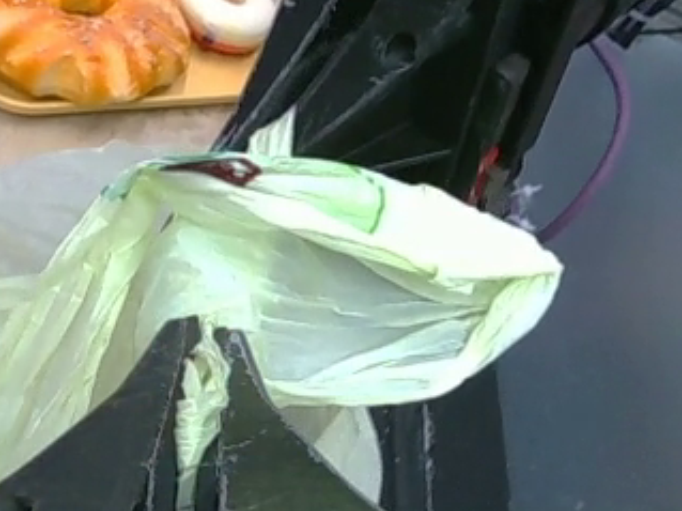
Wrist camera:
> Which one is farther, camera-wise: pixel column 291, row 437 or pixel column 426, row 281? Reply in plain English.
When pixel column 291, row 437 and pixel column 426, row 281 are compared by camera distance, the farther is pixel column 426, row 281.
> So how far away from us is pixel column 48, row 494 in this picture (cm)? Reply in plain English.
The z-distance from the camera to pixel column 48, row 494 is 7.9 centimetres.
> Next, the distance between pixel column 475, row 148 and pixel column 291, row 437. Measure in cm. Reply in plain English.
A straight line from pixel column 475, row 148 to pixel column 291, row 437 would be 13.6 centimetres long.
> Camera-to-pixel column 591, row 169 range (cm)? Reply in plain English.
Pixel column 591, row 169 is at a depth of 67.0 centimetres.
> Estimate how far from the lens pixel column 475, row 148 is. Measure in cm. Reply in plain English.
The camera depth at pixel column 475, row 148 is 22.2 centimetres.
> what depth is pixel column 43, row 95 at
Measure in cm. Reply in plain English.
The z-distance from the camera to pixel column 43, row 95 is 45.4 centimetres.
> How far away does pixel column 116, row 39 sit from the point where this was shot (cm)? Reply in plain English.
The camera sees pixel column 116, row 39 at a depth of 45.6 centimetres.
